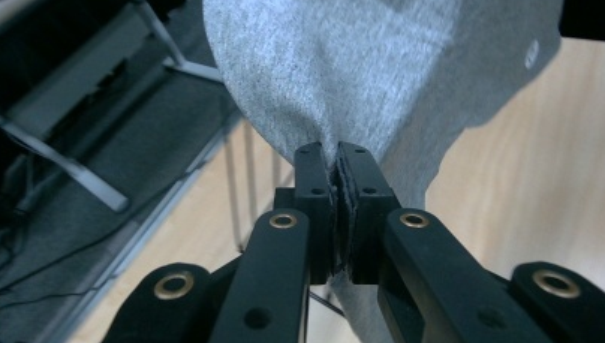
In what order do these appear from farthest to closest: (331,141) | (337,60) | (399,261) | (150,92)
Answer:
(150,92) > (337,60) > (331,141) > (399,261)

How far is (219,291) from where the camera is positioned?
66 millimetres

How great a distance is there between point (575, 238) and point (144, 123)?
5.656 feet

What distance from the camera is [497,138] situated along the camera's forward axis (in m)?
0.395

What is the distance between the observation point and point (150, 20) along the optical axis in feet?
5.161

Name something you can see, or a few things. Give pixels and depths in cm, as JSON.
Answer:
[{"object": "grey fabric", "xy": [379, 69], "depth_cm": 14.9}]

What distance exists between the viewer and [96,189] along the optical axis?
1.422 metres

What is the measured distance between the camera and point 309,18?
134 mm

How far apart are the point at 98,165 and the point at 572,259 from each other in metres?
1.751

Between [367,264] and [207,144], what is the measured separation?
1.443m

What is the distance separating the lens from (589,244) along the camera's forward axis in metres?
0.311

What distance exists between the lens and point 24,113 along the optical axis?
127.9 centimetres

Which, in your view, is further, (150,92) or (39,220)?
(150,92)

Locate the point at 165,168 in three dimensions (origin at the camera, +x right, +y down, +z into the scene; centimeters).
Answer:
(-60.1, -1.3, 143.3)

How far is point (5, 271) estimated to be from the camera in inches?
52.36

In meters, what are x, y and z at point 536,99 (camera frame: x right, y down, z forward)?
(0.302, -0.093, 0.412)

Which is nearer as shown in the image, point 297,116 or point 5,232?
point 297,116

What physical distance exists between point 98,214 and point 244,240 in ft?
4.123
